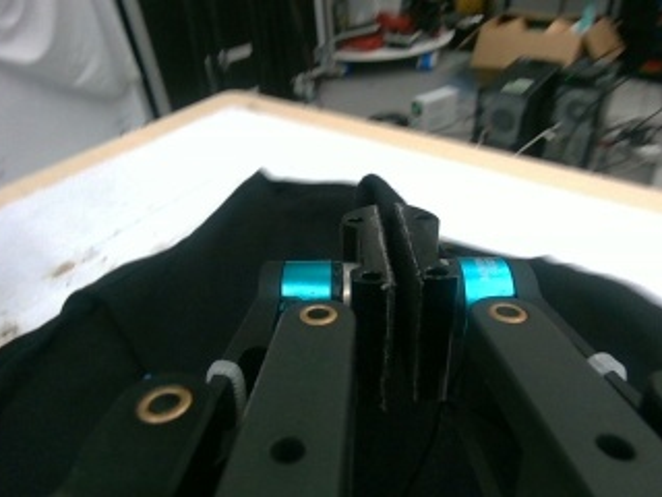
Estimate depth: the spot at pixel (x=255, y=228).
=> The camera is 12.7 inches from the spot at pixel (x=255, y=228).
Could you estimate how far the spot at pixel (x=280, y=224) is from the camera?
=> That's 13.0 inches.
How far back from the lens is the spot at pixel (x=638, y=237)?
=> Its depth is about 12.0 inches.
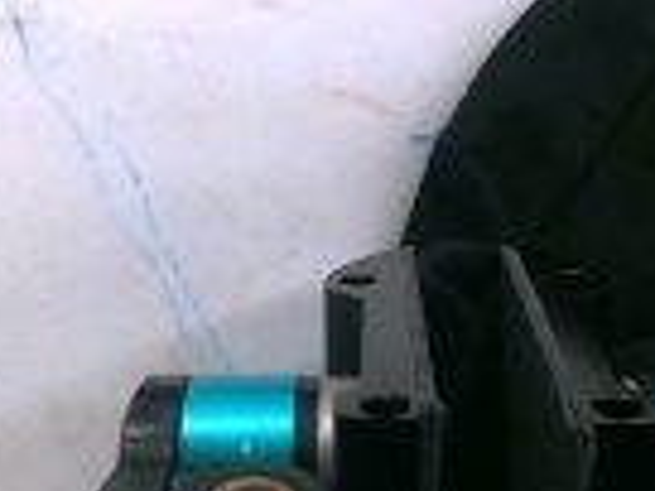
Estimate depth: the spot at pixel (x=60, y=204).
=> The camera is 4.7 inches from the spot at pixel (x=60, y=204).
Could you estimate how far the spot at pixel (x=310, y=435) is from the camera?
=> That's 3.2 inches.
How far back from the lens is the spot at pixel (x=276, y=397)?
=> Its depth is about 3.2 inches.
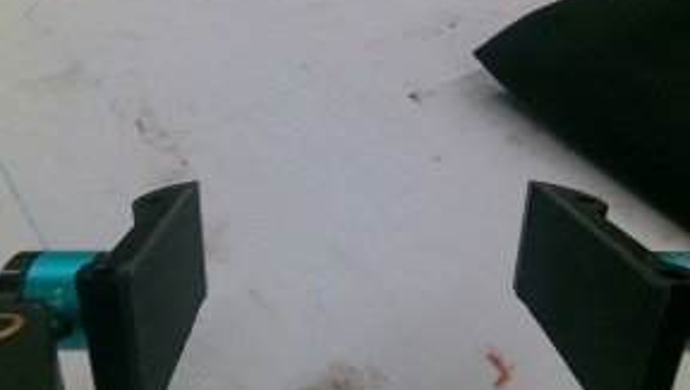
Estimate depth: the spot at pixel (x=633, y=94).
=> The camera is 8.9 inches from the spot at pixel (x=633, y=94).
Could you estimate how far the spot at pixel (x=636, y=8) is from the camera?
=> That's 9.8 inches.
How far back from the lens is the spot at pixel (x=513, y=328)?
=> Its depth is about 6.7 inches.
